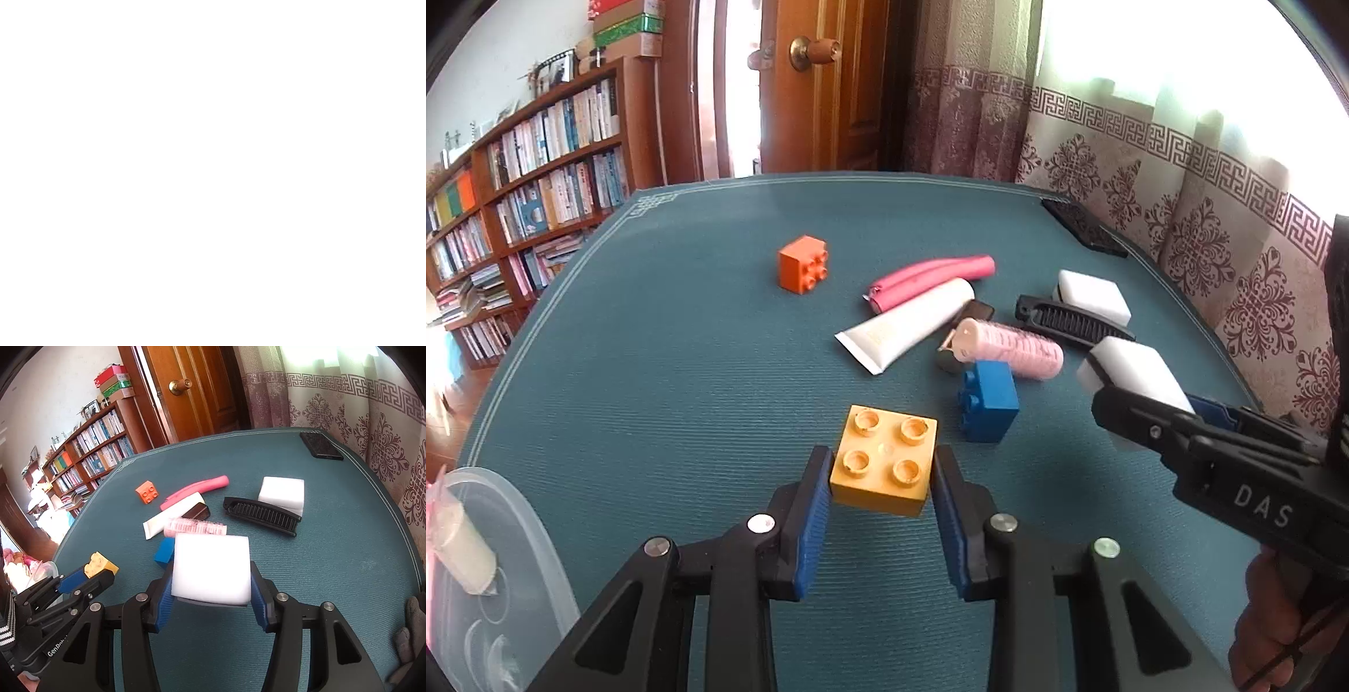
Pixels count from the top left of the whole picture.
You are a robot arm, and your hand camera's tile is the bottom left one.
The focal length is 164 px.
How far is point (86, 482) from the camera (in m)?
1.32
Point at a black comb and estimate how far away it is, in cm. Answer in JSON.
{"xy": [262, 512], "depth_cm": 18.6}
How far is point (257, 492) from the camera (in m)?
0.24
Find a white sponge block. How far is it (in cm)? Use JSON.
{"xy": [212, 569], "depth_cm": 10.1}
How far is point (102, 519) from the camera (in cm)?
31.2
